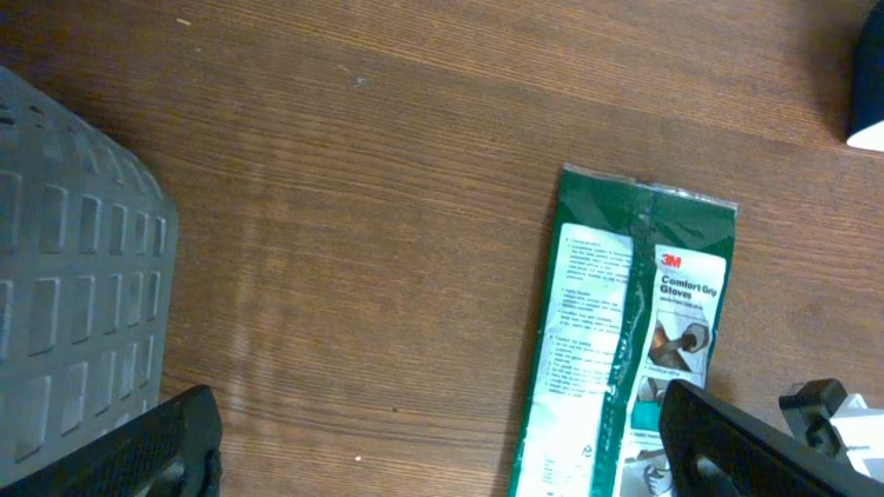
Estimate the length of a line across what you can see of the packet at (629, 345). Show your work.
Actual size ≈ 12.5 cm
Edges: (538, 330), (709, 358)
Size in pixels = √((709 − 538)² + (358 − 330)²) = 173 px
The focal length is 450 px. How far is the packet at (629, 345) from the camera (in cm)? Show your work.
Depth = focal length × actual size / size in pixels = 450 × 12.5 / 173 = 32.5 cm
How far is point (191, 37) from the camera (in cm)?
31.3
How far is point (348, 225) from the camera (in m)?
0.32
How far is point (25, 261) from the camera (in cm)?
16.2
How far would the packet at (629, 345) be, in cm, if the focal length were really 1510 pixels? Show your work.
Depth = focal length × actual size / size in pixels = 1510 × 12.5 / 173 = 109.1 cm
